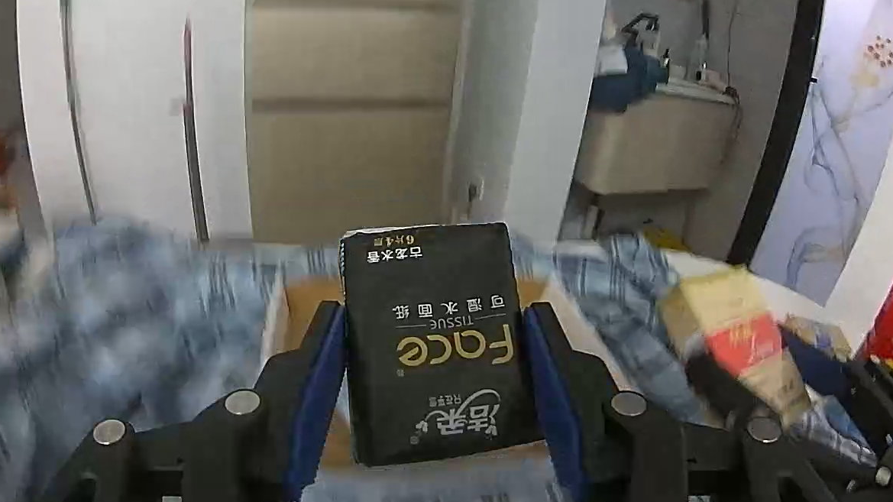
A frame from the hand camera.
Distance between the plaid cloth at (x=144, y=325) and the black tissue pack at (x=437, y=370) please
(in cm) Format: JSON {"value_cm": 31.6}
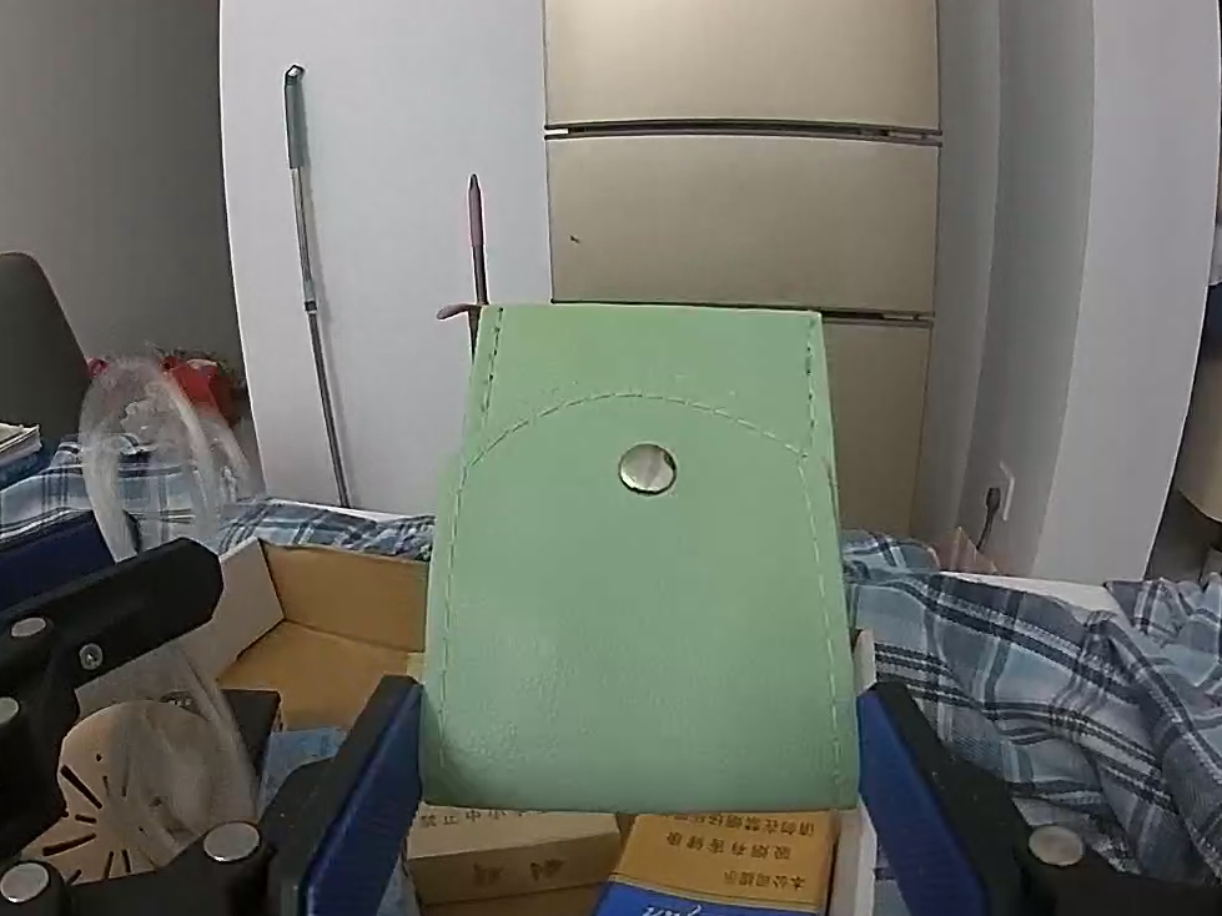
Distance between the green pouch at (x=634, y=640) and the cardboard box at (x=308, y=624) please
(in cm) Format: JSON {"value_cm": 22.4}
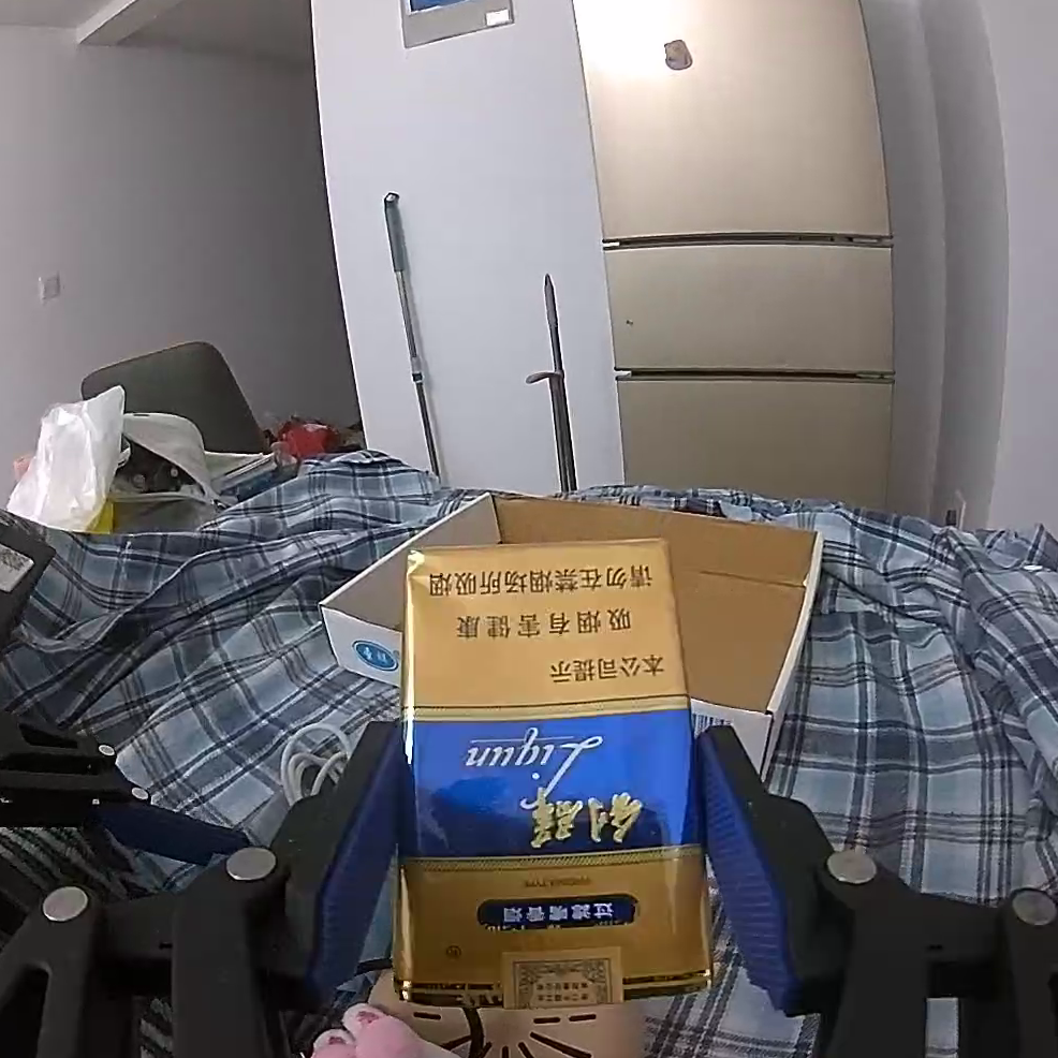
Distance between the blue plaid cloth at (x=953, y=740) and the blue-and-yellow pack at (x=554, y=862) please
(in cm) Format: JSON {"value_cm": 24.7}
